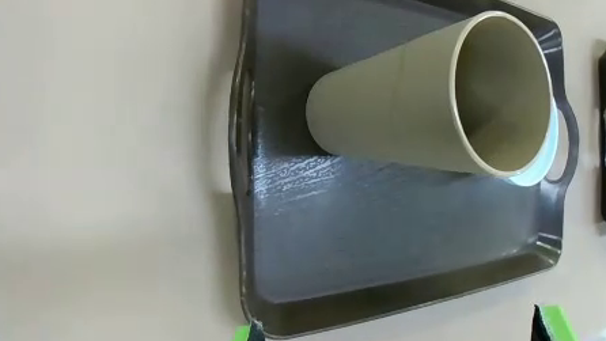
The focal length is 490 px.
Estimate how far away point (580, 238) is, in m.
0.625
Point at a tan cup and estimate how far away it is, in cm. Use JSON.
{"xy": [438, 97], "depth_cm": 22.7}
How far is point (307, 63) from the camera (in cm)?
36.0
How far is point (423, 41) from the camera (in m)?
0.253
